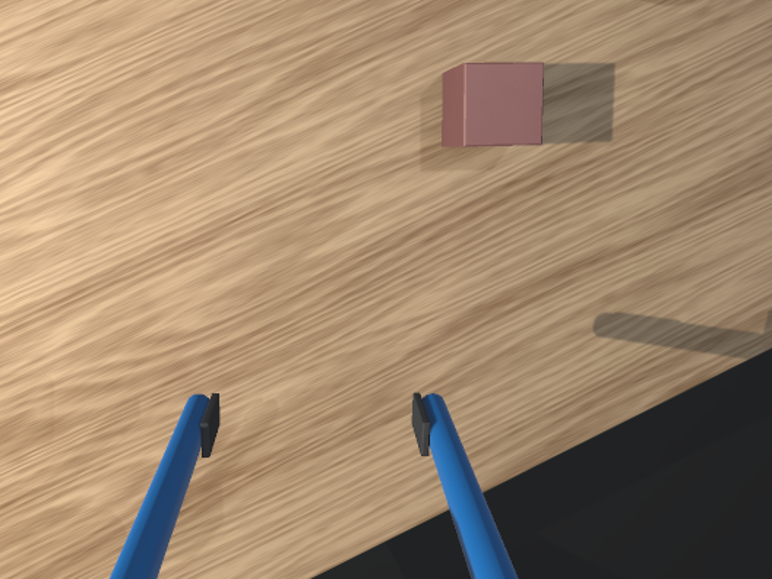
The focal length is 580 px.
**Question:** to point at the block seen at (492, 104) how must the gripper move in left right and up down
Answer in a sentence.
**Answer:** Shift 8.5 centimetres to the right and 9.2 centimetres up.

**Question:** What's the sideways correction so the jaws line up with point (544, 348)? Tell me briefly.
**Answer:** Around 13.3 centimetres to the right.

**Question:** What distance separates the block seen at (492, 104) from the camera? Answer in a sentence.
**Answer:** It's roughly 28.1 centimetres from the lens.

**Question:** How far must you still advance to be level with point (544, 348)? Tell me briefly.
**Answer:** 15.0 centimetres ahead.

